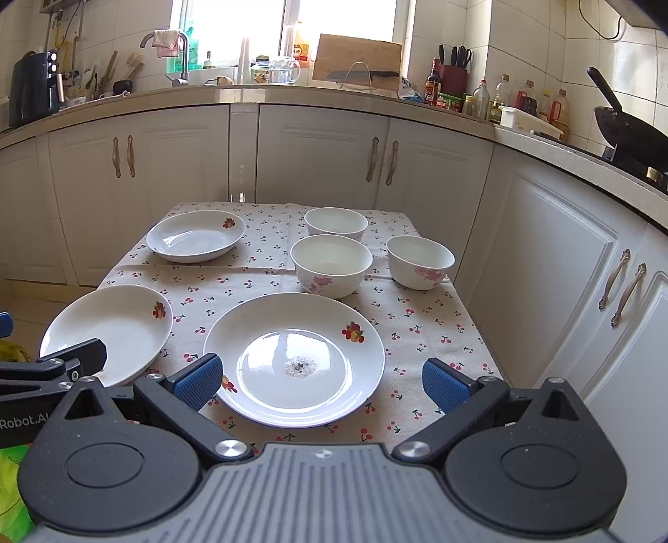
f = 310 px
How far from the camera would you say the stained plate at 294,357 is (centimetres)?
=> I'd estimate 32.3 centimetres.
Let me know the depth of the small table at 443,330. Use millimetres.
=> Somewhere near 383 millimetres.
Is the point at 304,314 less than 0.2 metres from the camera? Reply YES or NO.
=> NO
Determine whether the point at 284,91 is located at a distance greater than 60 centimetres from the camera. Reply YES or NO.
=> YES
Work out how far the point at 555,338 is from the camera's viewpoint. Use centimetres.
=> About 59.7 centimetres from the camera.
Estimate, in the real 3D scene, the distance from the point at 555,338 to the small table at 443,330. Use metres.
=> Approximately 0.468 metres.
